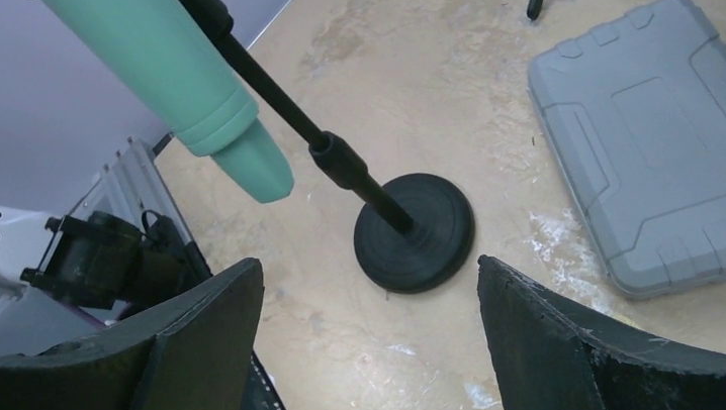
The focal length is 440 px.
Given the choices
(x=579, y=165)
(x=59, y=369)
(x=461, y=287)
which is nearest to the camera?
(x=59, y=369)

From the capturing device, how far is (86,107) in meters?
0.634

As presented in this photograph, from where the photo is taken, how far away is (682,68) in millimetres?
283

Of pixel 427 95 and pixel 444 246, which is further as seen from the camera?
pixel 427 95

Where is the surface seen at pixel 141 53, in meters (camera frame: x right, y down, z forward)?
(-0.073, -0.050, 0.145)

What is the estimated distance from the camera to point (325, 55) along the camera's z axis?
1.808ft

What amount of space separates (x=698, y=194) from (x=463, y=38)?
273mm

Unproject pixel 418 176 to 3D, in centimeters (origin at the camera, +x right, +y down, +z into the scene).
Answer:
(5.0, -2.6, 39.6)

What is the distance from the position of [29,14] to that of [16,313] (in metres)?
0.448

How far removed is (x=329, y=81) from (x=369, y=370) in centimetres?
33.2

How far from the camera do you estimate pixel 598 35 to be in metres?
0.322

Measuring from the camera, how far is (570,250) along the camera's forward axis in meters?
0.321

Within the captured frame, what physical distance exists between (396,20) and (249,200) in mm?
271

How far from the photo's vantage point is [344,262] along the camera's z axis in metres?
0.418

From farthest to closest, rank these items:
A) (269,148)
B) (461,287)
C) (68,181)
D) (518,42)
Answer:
(68,181), (518,42), (461,287), (269,148)

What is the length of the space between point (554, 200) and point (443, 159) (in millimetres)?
108

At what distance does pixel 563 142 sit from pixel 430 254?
132 mm

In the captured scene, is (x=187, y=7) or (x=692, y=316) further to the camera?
(x=692, y=316)

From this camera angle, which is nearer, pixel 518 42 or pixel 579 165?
pixel 579 165

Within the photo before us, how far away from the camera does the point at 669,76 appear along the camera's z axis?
0.285 m

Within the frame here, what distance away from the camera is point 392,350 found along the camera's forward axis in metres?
0.361

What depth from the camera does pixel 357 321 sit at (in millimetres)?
387

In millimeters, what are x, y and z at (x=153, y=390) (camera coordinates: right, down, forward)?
(-35, 31, 73)
